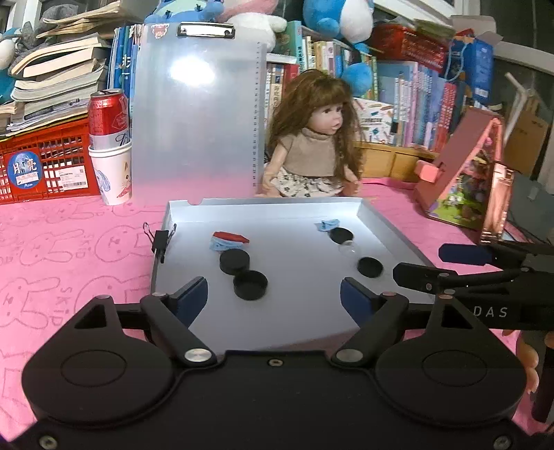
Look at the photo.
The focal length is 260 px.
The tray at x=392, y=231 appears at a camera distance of 13.4 inches.
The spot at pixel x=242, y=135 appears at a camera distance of 16.2 inches.
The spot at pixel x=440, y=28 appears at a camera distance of 14.1 inches.
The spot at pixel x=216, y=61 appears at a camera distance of 14.5 inches.
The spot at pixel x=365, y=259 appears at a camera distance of 12.2 inches.
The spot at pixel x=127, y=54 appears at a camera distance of 12.3 inches.
